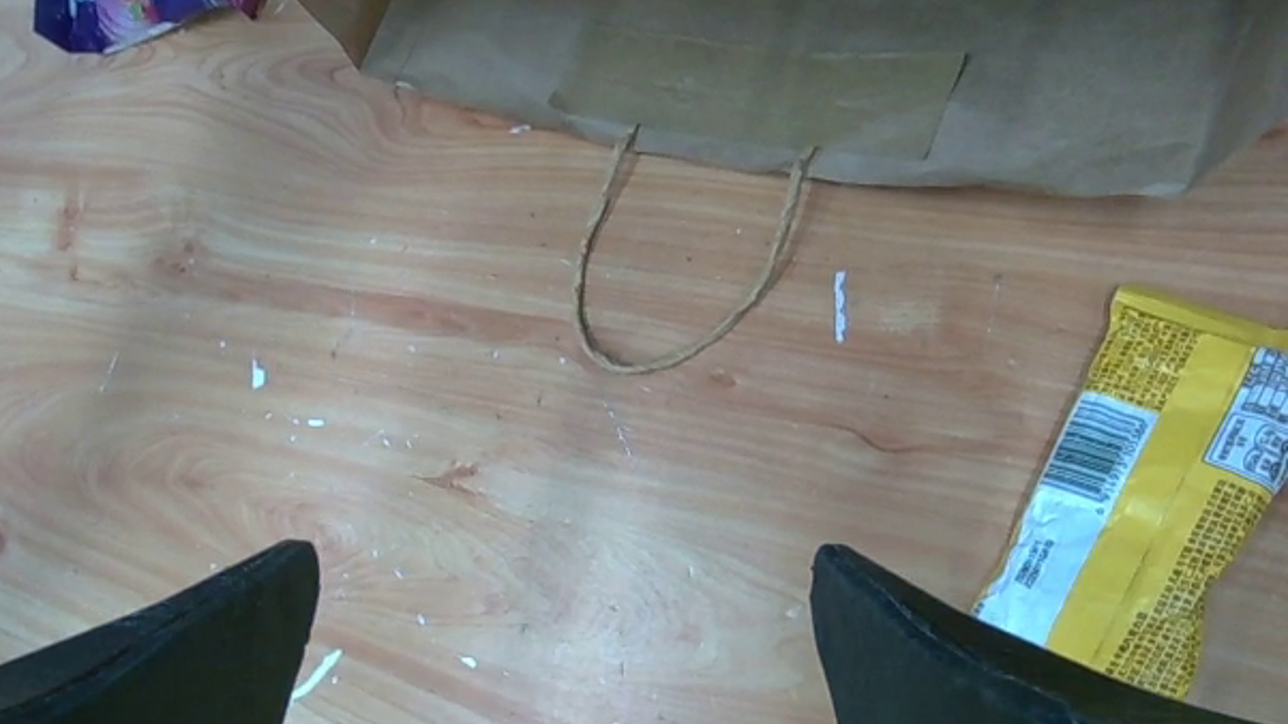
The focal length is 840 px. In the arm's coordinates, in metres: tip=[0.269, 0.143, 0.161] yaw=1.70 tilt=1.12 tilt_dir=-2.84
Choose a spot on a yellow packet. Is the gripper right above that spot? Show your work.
Yellow packet: pixel (1151, 483)
Spot straight below the gripper: (721, 603)
Error right in the picture ≈ 0.126 m
Error up in the picture ≈ 0.029 m
Picture right, in the arm's axes = (cos(yaw), sin(yaw)) = (cos(1.70), sin(1.70)) = (-0.129, 0.992)
Picture up, in the arm's axes = (-sin(yaw), cos(yaw)) = (-0.992, -0.129)
Move = error right × picture right + error up × picture up = 0.126 × (-0.129, 0.992) + 0.029 × (-0.992, -0.129) = (-0.045, 0.121) m
Target = tip + move = (0.269, 0.143) + (-0.045, 0.121) = (0.224, 0.264) m
Distance to move = √((-0.045)² + 0.121²) = 0.129 m
Lined up (within 0.02 m)? 0.129 ≥ 0.02, so no
